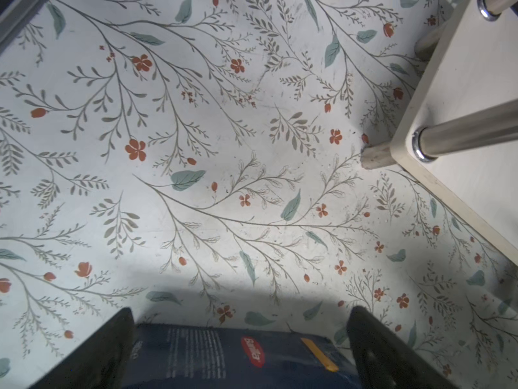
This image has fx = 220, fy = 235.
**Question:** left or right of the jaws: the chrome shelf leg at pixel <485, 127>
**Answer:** right

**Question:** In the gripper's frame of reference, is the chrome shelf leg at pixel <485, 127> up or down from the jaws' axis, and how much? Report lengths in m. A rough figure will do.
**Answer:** up by 0.06

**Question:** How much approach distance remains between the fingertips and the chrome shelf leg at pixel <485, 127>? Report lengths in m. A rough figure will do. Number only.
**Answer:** 0.09

